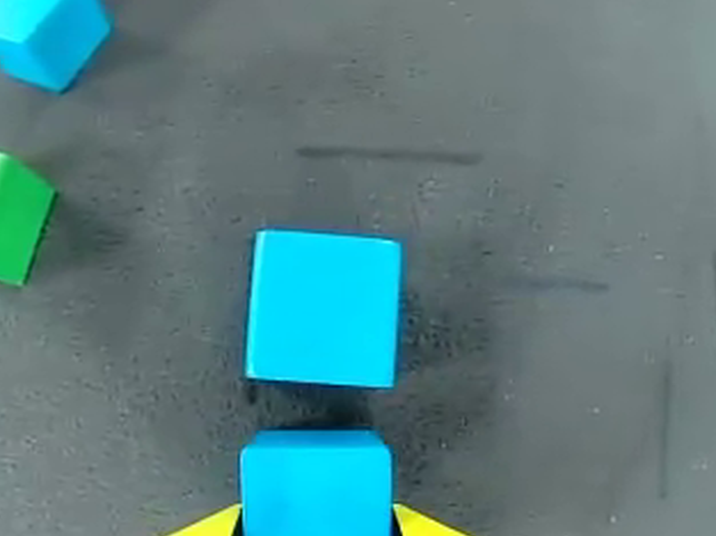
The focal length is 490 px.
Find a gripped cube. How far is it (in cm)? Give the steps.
Position in the image: (316, 511)
Endpoints: (241, 508), (392, 508)
Apparent span = 392 - 241 = 151 px
True span ≈ 2.9 cm
Distance from the camera = focal length · true span / apparent span = 490 · 2.9 / 151 = 9.4 cm
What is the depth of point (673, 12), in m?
0.143
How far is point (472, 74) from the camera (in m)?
0.132
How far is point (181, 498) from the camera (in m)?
0.119
